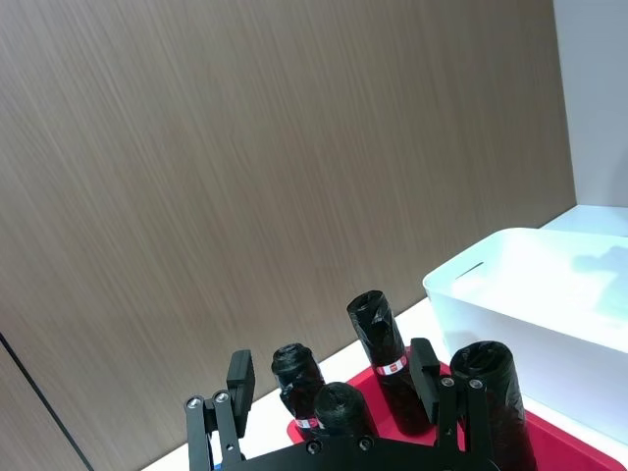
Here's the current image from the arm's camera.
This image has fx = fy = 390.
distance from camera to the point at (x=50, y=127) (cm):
42.5
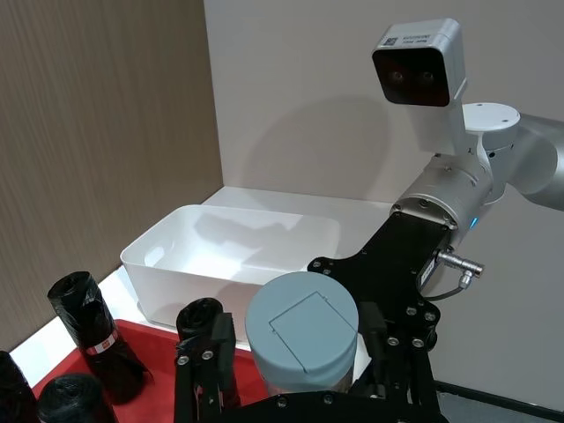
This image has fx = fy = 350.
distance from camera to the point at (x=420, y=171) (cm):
82.9
